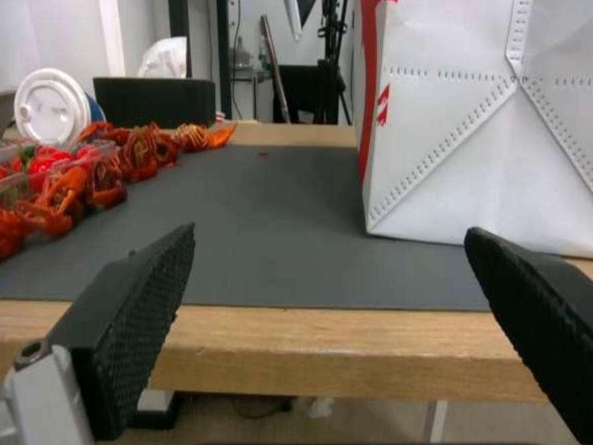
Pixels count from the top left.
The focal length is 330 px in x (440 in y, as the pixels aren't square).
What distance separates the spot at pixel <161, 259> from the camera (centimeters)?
Estimated at 9.0 centimeters.
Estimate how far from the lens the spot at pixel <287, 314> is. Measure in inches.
Its depth is about 6.7 inches.
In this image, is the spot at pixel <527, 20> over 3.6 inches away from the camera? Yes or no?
Yes
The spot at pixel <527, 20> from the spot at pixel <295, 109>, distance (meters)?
Around 2.774 meters.
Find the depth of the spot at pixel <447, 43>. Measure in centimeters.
The camera is 19.2 centimeters from the spot at pixel <447, 43>.
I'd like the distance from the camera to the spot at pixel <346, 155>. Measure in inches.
The depth is 18.9 inches.
